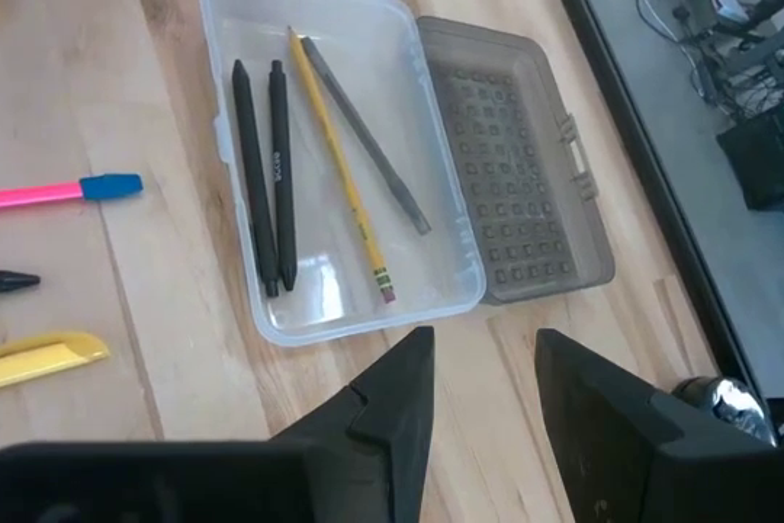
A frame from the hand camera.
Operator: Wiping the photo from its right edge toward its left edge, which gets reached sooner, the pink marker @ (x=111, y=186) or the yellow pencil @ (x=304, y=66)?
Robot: The yellow pencil.
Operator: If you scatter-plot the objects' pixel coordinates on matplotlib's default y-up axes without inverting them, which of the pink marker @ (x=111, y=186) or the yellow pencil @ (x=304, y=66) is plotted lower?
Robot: The yellow pencil.
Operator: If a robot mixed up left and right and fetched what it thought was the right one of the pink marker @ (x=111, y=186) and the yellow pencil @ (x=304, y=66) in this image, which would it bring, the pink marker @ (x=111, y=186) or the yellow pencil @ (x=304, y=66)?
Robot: The pink marker.
